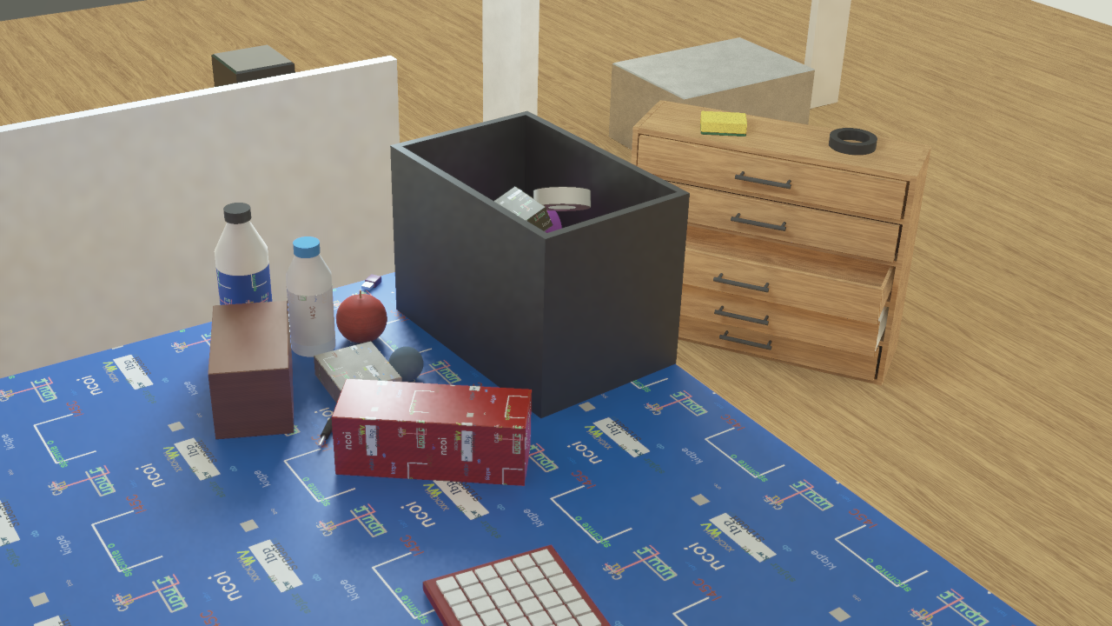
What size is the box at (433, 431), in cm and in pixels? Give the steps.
True size: about 19.9 cm
Edge pixels: (332, 426), (530, 437)
Size in pixels = sqrt((530 - 332)^2 + (437 - 426)^2) = 198 px
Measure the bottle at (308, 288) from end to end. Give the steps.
True size: about 14.3 cm
Edge pixels: (305, 236), (314, 355)
Size in pixels = sqrt((314 - 305)^2 + (355 - 236)^2) = 119 px
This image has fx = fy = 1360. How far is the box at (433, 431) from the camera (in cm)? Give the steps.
Depth = focal length * true size / size in pixels = 1360 * 19.9 / 198 = 136.7 cm
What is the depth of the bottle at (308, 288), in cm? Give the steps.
Depth = focal length * true size / size in pixels = 1360 * 14.3 / 119 = 163.4 cm
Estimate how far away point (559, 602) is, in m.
1.214
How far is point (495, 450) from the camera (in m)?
1.371
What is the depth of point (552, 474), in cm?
141.0
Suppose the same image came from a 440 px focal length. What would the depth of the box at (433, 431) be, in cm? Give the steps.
Depth = focal length * true size / size in pixels = 440 * 19.9 / 198 = 44.2 cm
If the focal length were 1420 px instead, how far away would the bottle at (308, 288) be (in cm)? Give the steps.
Depth = focal length * true size / size in pixels = 1420 * 14.3 / 119 = 170.6 cm
